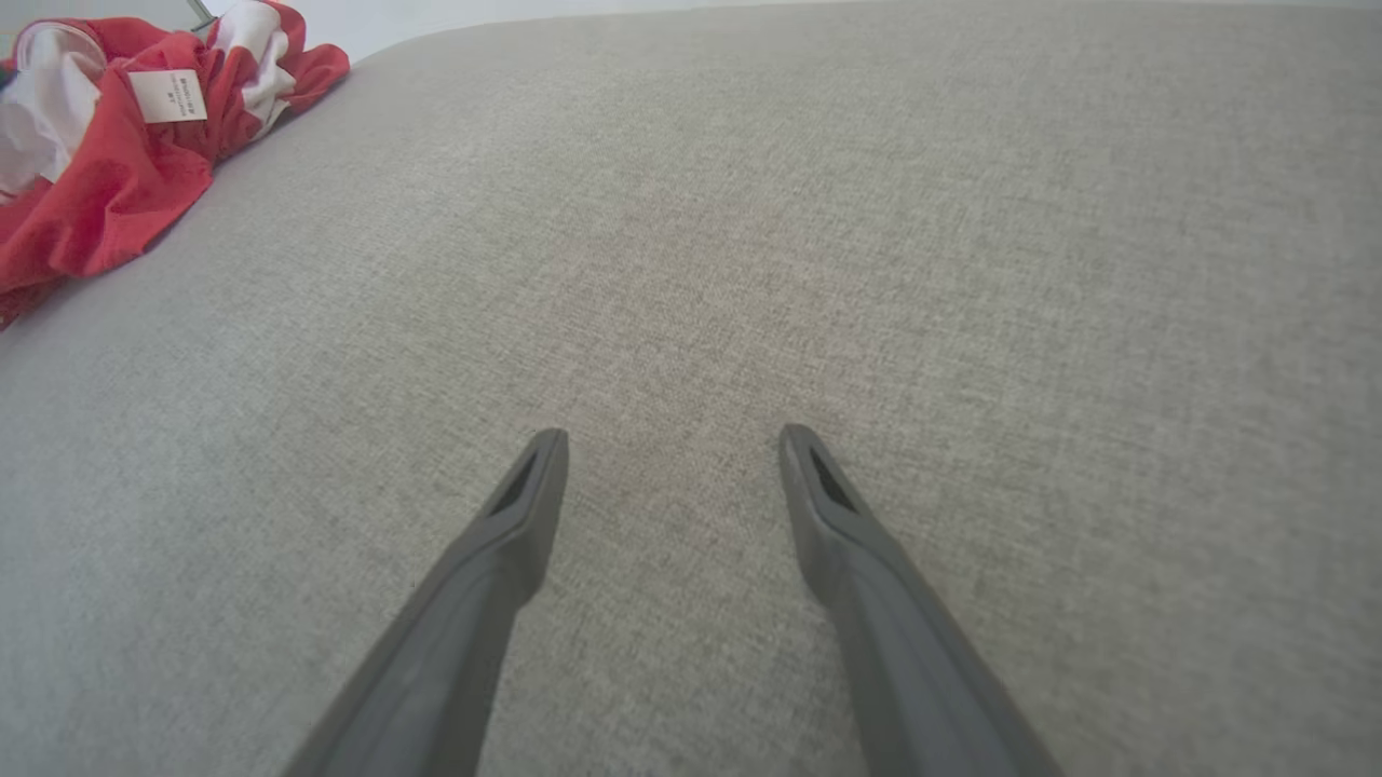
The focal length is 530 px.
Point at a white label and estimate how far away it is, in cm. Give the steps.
Location: (167, 94)
Edges: (166, 69), (168, 123)
Apparent size = √((168 - 166)² + (123 - 69)²) = 54 px
Actual size ≈ 2.9 cm
Depth = focal length · actual size / apparent size = 530 · 2.9 / 54 = 28.5 cm
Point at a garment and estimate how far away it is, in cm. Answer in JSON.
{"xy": [108, 204], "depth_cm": 25.4}
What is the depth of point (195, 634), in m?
0.12
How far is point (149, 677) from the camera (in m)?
0.12
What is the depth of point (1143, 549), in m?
0.08
